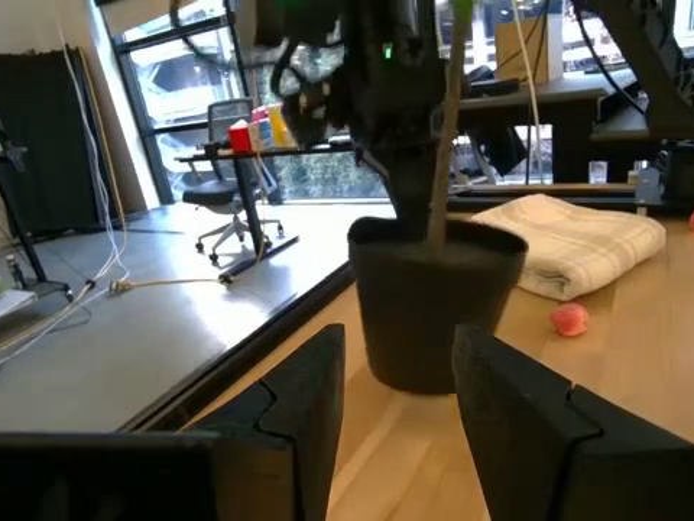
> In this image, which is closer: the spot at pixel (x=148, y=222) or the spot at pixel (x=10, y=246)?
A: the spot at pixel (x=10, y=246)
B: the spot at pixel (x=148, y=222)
A
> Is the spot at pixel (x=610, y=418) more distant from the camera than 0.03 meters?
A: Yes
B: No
A
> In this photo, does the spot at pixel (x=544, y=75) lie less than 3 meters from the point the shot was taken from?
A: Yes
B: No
A
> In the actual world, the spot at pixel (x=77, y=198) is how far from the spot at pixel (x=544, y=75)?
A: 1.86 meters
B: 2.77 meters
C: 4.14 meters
C
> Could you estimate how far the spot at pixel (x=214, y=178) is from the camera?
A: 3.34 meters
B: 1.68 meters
A
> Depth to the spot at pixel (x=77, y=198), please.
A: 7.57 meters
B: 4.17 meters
B
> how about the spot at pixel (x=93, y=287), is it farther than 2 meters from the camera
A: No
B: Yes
B
